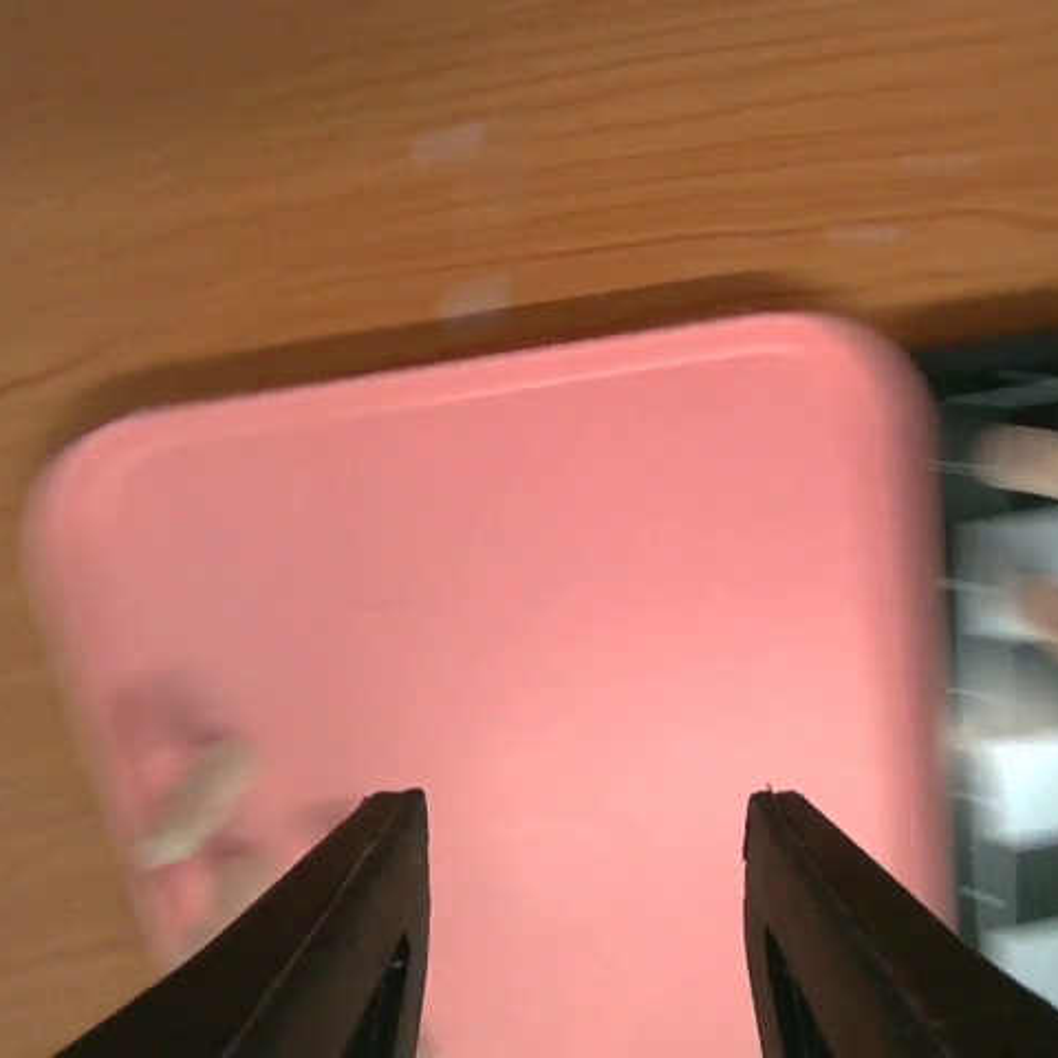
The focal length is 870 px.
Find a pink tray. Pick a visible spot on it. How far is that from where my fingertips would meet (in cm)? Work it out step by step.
Where the fingertips would meet: at (591, 844), depth ≈ 9.5 cm
Pink tray: at (596, 589), depth ≈ 22.7 cm
Forward = object depth - fingertip depth = 22.7 - 9.5 = 13.2 cm
Right of the fingertips ≈ 0.2 cm
Down from the fingertips ≈ -2.0 cm
Distance = √(forward² + right² + down²) = √(13.2² + 0.2² + (-2.0)²) = 13.4 cm
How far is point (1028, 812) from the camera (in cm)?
23.5
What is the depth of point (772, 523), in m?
0.22
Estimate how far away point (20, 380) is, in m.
0.21
